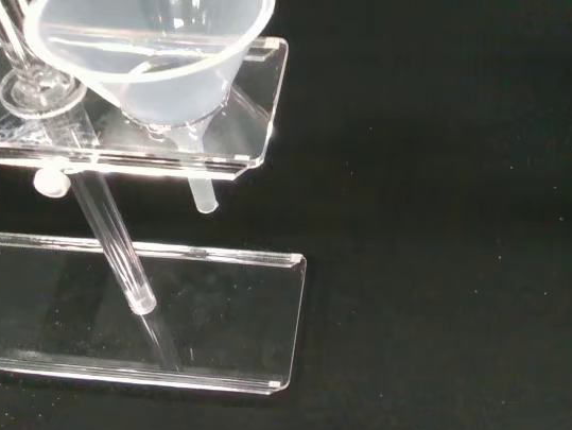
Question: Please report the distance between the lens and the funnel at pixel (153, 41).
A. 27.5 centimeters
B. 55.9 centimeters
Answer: A

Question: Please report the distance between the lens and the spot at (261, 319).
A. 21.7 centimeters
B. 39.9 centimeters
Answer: B

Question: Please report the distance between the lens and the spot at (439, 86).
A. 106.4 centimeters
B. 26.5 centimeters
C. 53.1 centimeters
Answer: C

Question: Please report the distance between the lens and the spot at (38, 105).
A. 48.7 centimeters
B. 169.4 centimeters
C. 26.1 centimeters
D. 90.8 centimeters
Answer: C

